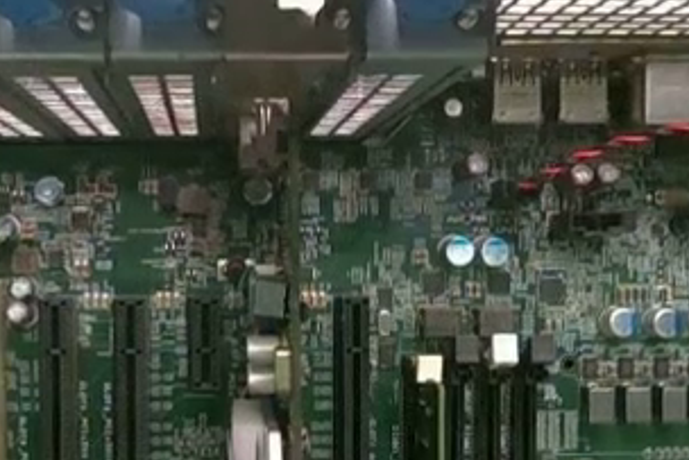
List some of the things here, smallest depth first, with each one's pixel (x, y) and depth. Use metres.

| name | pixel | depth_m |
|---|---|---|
| black memory slot | [205, 316] | 0.242 |
| blue cylindrical capacitor | [495, 250] | 0.246 |

